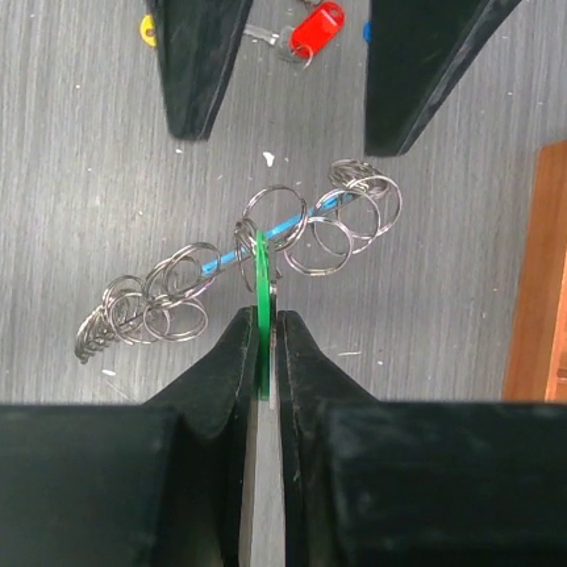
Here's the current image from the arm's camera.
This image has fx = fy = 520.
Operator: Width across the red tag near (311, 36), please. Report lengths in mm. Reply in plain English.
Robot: The red tag near (311, 36) has a width of 23 millimeters.
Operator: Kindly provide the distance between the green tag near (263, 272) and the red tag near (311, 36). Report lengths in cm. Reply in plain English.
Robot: distance from the green tag near (263, 272) to the red tag near (311, 36) is roughly 28.9 centimeters
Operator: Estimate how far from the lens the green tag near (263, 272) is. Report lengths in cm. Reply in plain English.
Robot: In camera coordinates, the green tag near (263, 272) has a depth of 12.6 centimeters.
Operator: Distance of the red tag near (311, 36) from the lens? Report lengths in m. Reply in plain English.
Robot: The distance between the lens and the red tag near (311, 36) is 0.364 meters.
